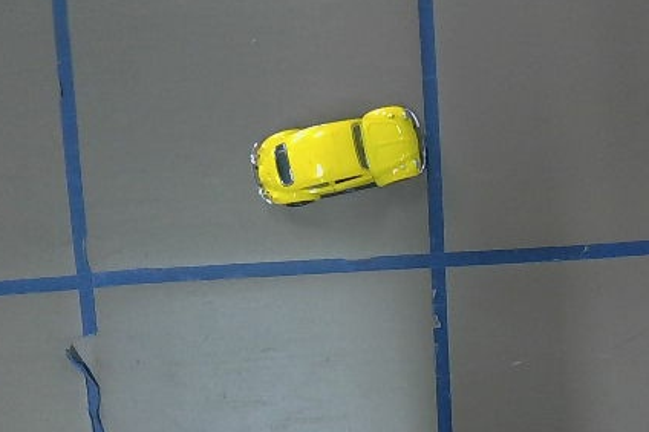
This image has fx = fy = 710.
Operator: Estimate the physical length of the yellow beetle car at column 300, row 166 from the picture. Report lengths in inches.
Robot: Around 4.4 in, longest side.
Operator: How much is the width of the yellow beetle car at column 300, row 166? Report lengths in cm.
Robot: Roughly 4.4 cm.
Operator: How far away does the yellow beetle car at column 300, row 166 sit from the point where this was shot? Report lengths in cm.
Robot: 44.9 cm.
